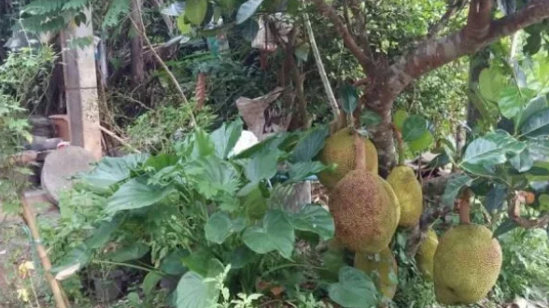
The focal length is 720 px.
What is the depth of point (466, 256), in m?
3.084
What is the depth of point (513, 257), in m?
4.127
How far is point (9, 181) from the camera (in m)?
3.324
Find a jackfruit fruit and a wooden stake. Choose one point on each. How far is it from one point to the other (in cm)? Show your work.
Jackfruit fruit: pixel (466, 265), depth ≈ 307.8 cm
Wooden stake: pixel (48, 269), depth ≈ 334.7 cm
Offset in the image plane ≈ 188.7 cm
Depth offset = 334.7 - 307.8 = 26.9 cm
Distance = sqrt(offset in the image plane^2 + depth offset^2) = sqrt(188.7^2 + 26.9^2) = 190.6 cm
